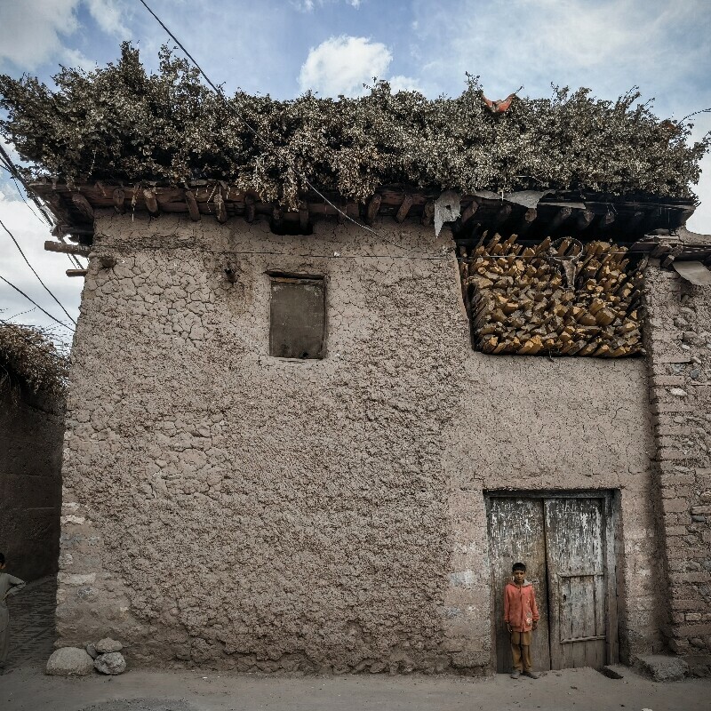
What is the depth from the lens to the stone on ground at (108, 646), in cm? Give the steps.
Edge pixels: (94, 648), (123, 645)
Physical size across the view: about 25.1 cm
Size in pixels = sqrt((123 - 94)^2 + (648 - 645)^2) = 29 px
Focal length: about 520 px
Distance = focal length * physical size / size in pixels = 520 * 25.1 / 29 = 450.1 cm
